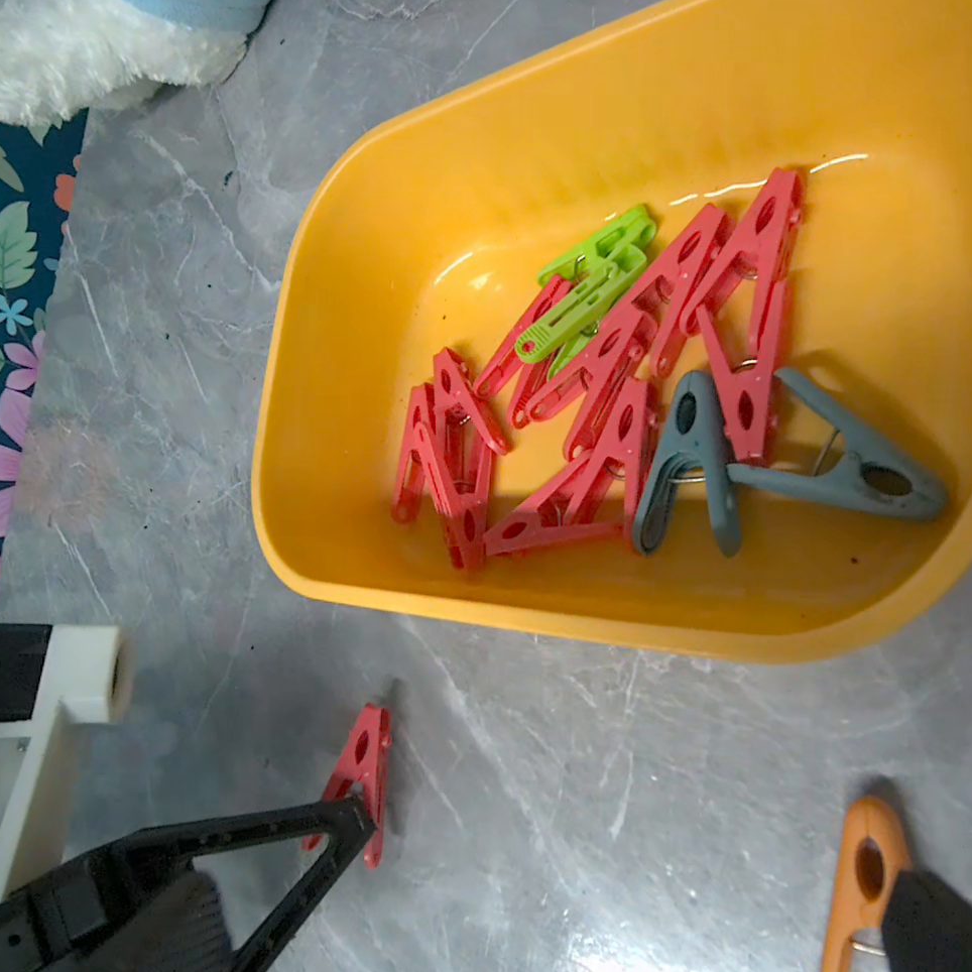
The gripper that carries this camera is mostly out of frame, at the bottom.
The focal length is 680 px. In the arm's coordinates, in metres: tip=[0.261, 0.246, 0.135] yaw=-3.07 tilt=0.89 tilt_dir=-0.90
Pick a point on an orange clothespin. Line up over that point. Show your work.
Orange clothespin: at (875, 855)
Going straight down, the gripper lands at: (786, 803)
Gap right in the image ~ 0.023 m
Gap up in the image ~ -0.010 m
Image right, in the arm's axes = (cos(yaw), sin(yaw)) = (cos(-3.07), sin(-3.07)) = (-0.997, -0.072)
Image up, in the arm's axes = (-sin(yaw), cos(yaw)) = (0.072, -0.997)
Move = gap right * image right + gap up * image up = 0.023 * (-0.997, -0.072) + (-0.010) * (0.072, -0.997) = (-0.024, 0.008) m
Target = tip + move = (0.261, 0.246) + (-0.024, 0.008) = (0.237, 0.254) m
Distance to move = sqrt((-0.024)**2 + 0.008**2) = 0.025 m
Lined up before moving (within 0.02 m)? 0.025 >= 0.02, so no
